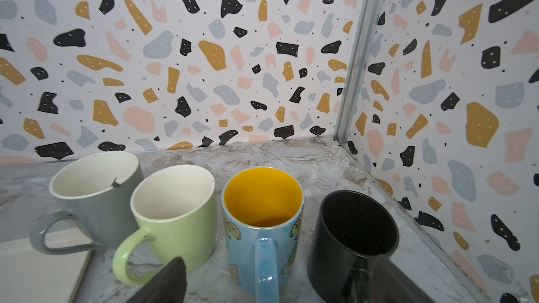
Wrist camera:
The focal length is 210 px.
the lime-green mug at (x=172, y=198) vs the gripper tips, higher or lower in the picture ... Higher
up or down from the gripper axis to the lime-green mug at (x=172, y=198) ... Down
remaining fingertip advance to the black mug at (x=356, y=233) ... 0.13 m
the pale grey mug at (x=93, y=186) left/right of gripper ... Left
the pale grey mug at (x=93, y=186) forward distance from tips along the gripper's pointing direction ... 0.15 m
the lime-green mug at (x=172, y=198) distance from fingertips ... 0.20 m
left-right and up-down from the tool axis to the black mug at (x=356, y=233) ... Right 0.10 m, down 0.12 m
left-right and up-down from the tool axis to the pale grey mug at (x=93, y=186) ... Left 0.24 m, down 0.07 m
